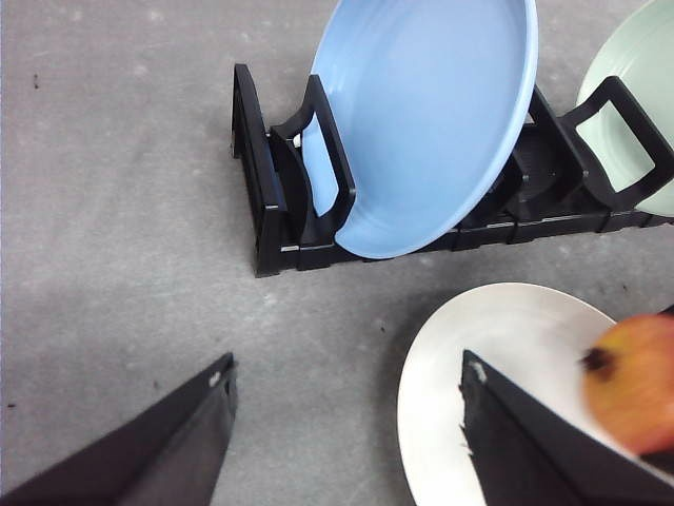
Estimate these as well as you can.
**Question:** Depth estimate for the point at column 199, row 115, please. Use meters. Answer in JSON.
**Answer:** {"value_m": 0.395}

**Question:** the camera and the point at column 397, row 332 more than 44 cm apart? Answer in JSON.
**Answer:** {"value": false}

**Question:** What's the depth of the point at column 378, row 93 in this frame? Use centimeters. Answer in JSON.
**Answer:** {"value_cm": 34.4}

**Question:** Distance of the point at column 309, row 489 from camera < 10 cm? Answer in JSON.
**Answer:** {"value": false}

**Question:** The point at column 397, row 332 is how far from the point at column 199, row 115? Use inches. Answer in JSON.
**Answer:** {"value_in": 9.4}

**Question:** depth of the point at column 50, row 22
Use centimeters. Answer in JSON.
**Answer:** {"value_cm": 41.1}

